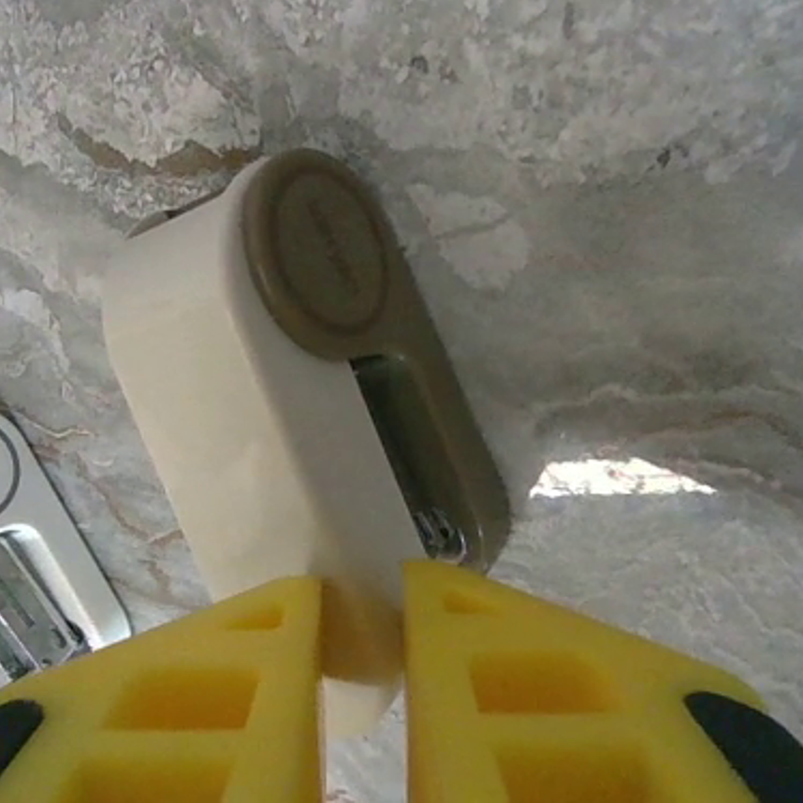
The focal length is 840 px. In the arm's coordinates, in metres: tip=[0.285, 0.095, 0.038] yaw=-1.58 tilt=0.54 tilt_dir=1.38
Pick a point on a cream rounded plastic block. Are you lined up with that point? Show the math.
Cream rounded plastic block: at (237, 398)
Where the gripper would land: (364, 606)
Offset right in the image: about -0.013 m
Offset up in the image: about 0.024 m
Image right, in the arm's axes = (cos(yaw), sin(yaw)) = (cos(-1.58), sin(-1.58)) = (-0.009, -1.000)
Image up, in the arm's axes = (-sin(yaw), cos(yaw)) = (1.000, -0.009)
Move = offset right * image right + offset up * image up = -0.013 * (-0.009, -1.000) + 0.024 * (1.000, -0.009) = (0.024, 0.013) m
Target = tip + move = (0.285, 0.095) + (0.024, 0.013) = (0.309, 0.108) m
Length of the move = sqrt(0.024^2 + 0.013^2) = 0.027 m
Lined up (within 0.02 m)? 0.027 >= 0.02, so no
